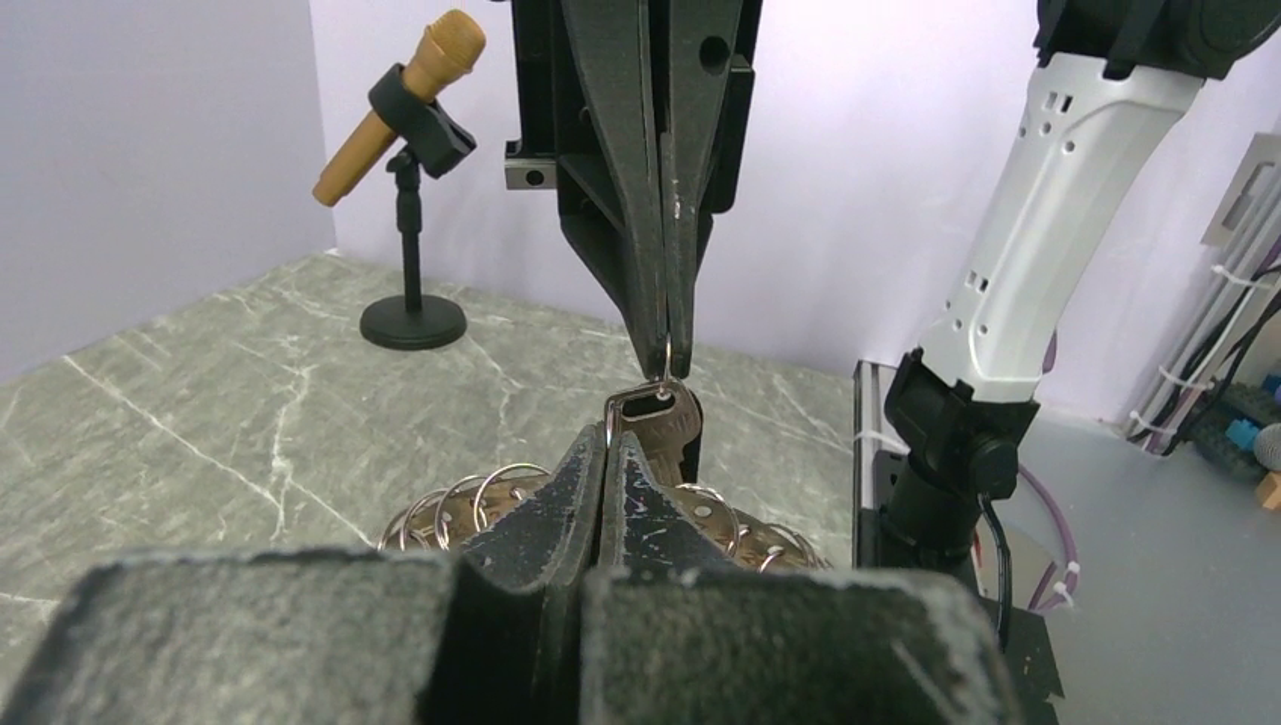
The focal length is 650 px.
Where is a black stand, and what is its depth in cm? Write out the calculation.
Pixel: (411, 320)
Edge pixels: (413, 350), (422, 102)
Span in pixels = sqrt((422 - 413)^2 + (350 - 102)^2) = 248 px
Actual span: about 23.9 cm
Depth = focal length * actual span / span in pixels = 650 * 23.9 / 248 = 62.6 cm
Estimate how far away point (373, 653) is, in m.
0.03
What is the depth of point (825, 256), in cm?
72.5
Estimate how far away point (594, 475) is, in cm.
11.3
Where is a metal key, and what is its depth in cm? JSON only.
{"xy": [665, 429], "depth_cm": 16.9}
